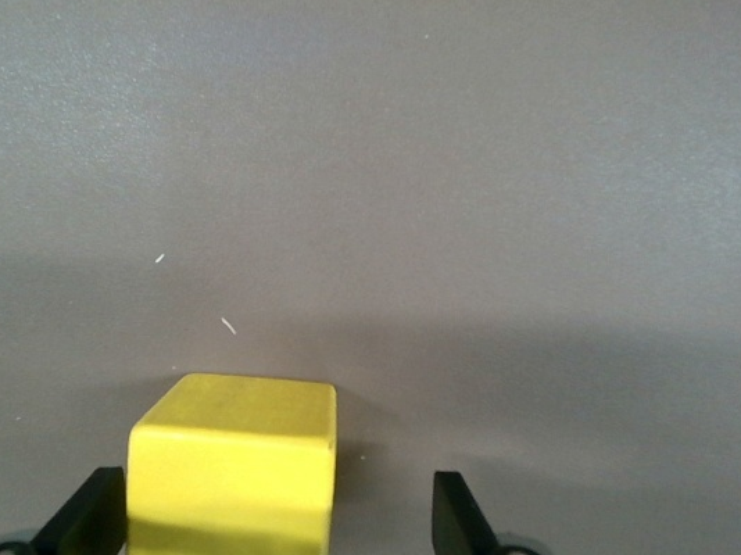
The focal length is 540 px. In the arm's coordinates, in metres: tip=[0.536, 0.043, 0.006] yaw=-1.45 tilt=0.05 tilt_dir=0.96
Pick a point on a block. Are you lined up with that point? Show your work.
Block: at (235, 489)
Where the gripper would land: (284, 486)
Error right in the image ≈ -0.008 m
Error up in the image ≈ 0.016 m
Image right, in the arm's axes = (cos(yaw), sin(yaw)) = (cos(-1.45), sin(-1.45)) = (0.121, -0.993)
Image up, in the arm's axes = (-sin(yaw), cos(yaw)) = (0.993, 0.121)
Move = error right × image right + error up × image up = -0.008 × (0.121, -0.993) + 0.016 × (0.993, 0.121) = (0.015, 0.010) m
Target = tip + move = (0.536, 0.043) + (0.015, 0.010) = (0.551, 0.053) m
Length of the move = √(0.015² + 0.010²) = 0.018 m
Lined up (within 0.02 m)? 0.018 < 0.02, so yes
